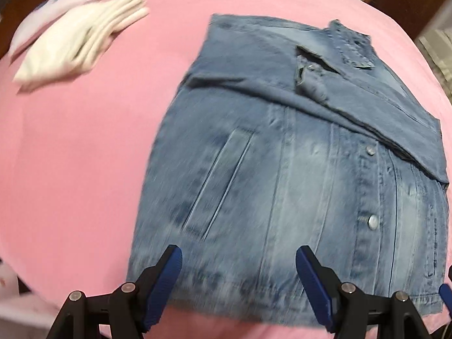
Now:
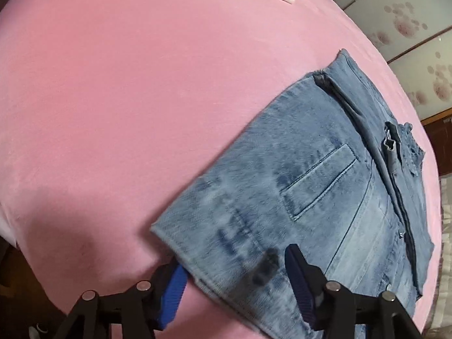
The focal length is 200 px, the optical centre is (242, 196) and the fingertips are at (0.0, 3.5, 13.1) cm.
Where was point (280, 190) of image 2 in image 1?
[181, 227]
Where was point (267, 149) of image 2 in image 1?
[151, 213]
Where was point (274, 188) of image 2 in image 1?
[175, 230]
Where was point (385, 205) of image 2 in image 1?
[326, 141]
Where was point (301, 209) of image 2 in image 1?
[206, 226]
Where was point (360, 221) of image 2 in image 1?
[287, 188]
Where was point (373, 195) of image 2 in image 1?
[297, 148]
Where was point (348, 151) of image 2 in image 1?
[239, 135]
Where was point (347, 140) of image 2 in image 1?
[236, 123]
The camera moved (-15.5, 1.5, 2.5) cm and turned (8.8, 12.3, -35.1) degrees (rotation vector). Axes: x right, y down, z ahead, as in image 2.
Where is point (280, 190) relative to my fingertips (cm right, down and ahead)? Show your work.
Same point in image 1: (181, 227)
Lens distortion: small
Without the rotation = (181, 227) rotated by (-8.8, -12.3, 35.1) degrees = (113, 202)
Shift in x = 113 - 280 = -167 px
Pixels from centre = 113 - 242 = -129 px
Depth = (focal length × move right - pixels from centre × move ahead) / shift = (200 × (-15.5) - (-129) × 2.5) / (-167) = (-3100 - (-322.5)) / (-167) = -2777.5 / (-167) = 16.6 cm
Right of the camera = (x - centre x) × depth / focal length = (280 - 242) × 16.6 / 200 = 3.2 cm
Down from the camera = (y - centre y) × depth / focal length = (190 - 196) × 16.6 / 200 = -0.5 cm
From the fingertips = (right, down, depth) - fingertips = (3.2, -0.5, 16.6) - (0.0, 3.5, 13.1) = (3.2, -4.0, 3.5) cm
Between the fingers? no
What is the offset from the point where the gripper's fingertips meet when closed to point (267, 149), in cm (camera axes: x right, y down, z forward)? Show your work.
Same point in image 1: (151, 213)
Lens distortion: small
Without the rotation = (151, 213) rotated by (-8.8, -12.3, 35.1) degrees = (93, 169)
Shift in x = 93 - 267 = -174 px
Pixels from centre = 93 - 242 = -149 px
Depth = (focal length × move right - pixels from centre × move ahead) / shift = (200 × (-15.5) - (-149) × 2.5) / (-174) = (-3100 - (-372.5)) / (-174) = -2727.5 / (-174) = 15.7 cm
Right of the camera = (x - centre x) × depth / focal length = (267 - 242) × 15.7 / 200 = 2.0 cm
Down from the camera = (y - centre y) × depth / focal length = (149 - 196) × 15.7 / 200 = -3.7 cm
From the fingertips = (right, down, depth) - fingertips = (2.0, -3.7, 15.7) - (0.0, 3.5, 13.1) = (2.0, -7.2, 2.6) cm
Between the fingers? no
